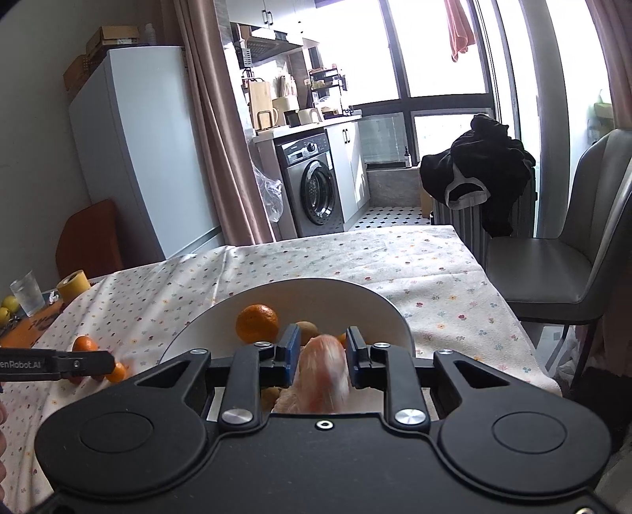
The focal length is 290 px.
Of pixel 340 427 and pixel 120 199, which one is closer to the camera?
pixel 340 427

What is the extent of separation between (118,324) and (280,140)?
4.765 feet

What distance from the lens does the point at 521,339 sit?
20.5 cm

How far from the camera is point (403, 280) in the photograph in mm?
323

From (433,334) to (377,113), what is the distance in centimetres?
267.5

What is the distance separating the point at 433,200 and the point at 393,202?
1.60m

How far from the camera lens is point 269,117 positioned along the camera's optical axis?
5.300 ft

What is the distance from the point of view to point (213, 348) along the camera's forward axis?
0.26m

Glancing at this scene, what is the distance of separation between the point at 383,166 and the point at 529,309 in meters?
2.25

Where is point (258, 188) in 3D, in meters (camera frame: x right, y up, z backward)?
(-0.307, 0.335, -1.318)

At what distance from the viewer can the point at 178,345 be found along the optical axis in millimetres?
237

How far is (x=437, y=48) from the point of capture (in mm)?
1890

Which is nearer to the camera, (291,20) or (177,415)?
(177,415)

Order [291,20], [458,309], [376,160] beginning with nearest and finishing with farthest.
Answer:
[458,309], [291,20], [376,160]

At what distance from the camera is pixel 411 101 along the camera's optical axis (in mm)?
2266

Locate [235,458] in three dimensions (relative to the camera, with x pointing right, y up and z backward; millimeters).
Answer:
(-16, -37, -44)

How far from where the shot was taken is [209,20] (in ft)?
3.03

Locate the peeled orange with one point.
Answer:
(325, 369)
